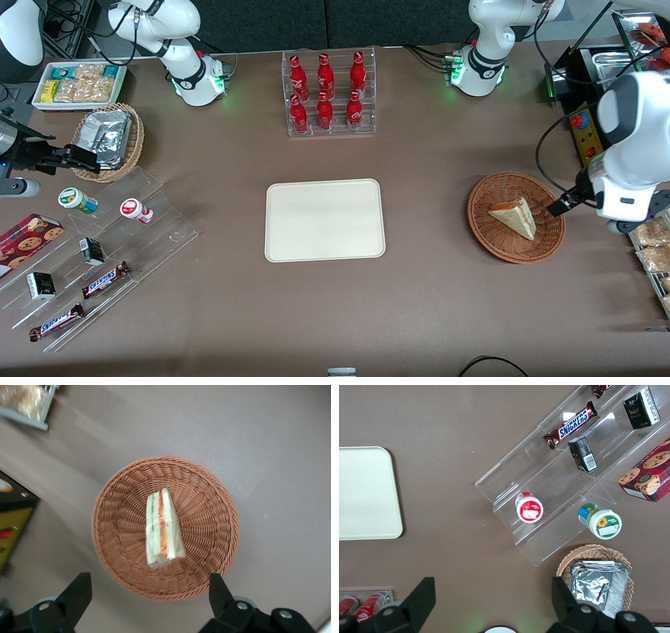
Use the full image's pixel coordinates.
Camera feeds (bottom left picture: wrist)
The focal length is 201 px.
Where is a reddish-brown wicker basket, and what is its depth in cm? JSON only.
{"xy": [119, 539], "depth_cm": 45.3}
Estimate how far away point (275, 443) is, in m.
0.389
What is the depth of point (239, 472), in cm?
40.6
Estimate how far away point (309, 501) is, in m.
0.397
